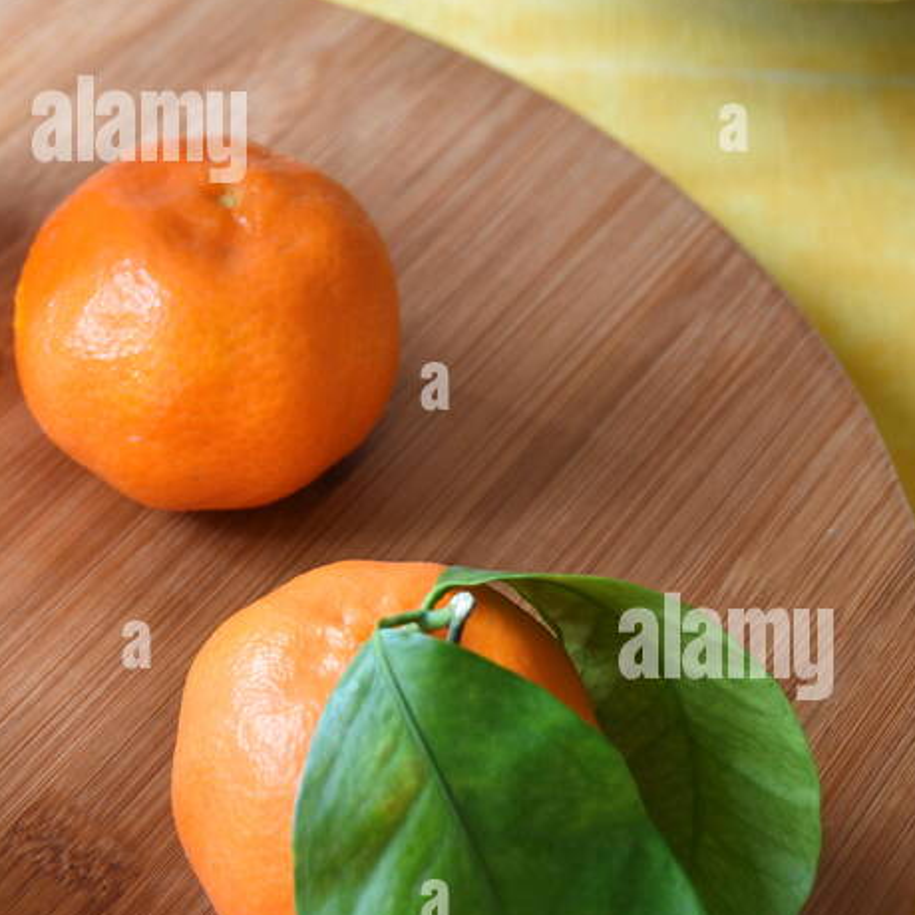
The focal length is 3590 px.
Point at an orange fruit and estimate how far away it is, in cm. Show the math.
Pixel: (283, 711)
Edges: (183, 852), (438, 565)
Size in pixels = √((438 − 183)² + (852 − 565)²) = 384 px
True size ≈ 5.6 cm
Distance = focal length × true size ÷ size in pixels = 3590 × 5.6 ÷ 384 = 52.4 cm
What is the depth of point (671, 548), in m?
0.60
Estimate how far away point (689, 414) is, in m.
0.63
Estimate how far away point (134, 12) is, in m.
0.71
